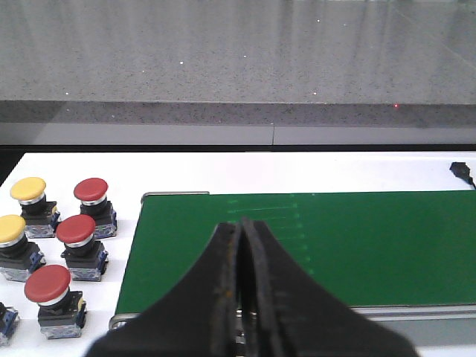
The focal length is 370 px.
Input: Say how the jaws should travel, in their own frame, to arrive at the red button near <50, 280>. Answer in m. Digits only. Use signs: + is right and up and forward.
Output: (-0.17, -0.14, 0.18)
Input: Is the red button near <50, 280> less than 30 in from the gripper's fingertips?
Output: yes
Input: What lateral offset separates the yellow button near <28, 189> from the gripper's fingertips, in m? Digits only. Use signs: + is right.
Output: -0.24
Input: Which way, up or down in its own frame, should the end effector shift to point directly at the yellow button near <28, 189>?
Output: down
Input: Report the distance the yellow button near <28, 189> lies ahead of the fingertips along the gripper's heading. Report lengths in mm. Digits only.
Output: 300
